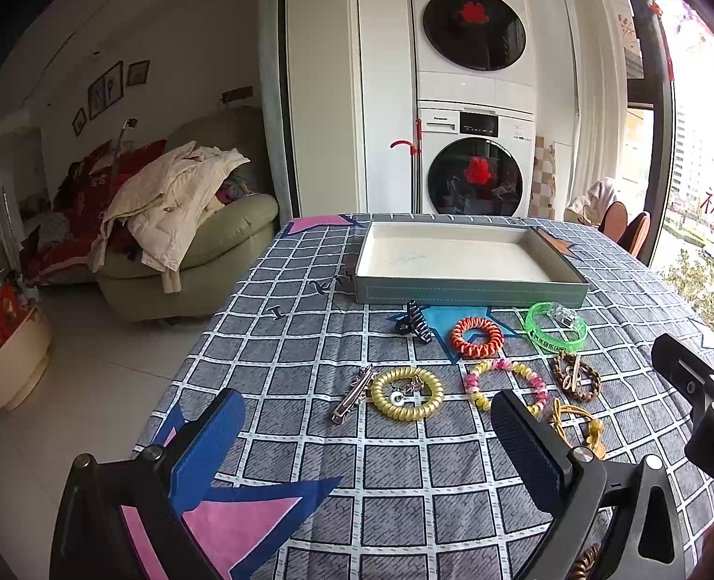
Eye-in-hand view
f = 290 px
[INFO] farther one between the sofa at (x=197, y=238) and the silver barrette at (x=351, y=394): the sofa
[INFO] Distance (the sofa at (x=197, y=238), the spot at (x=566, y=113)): 194.2 centimetres
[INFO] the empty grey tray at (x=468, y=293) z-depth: 30.5 centimetres
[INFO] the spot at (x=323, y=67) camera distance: 90.2 centimetres
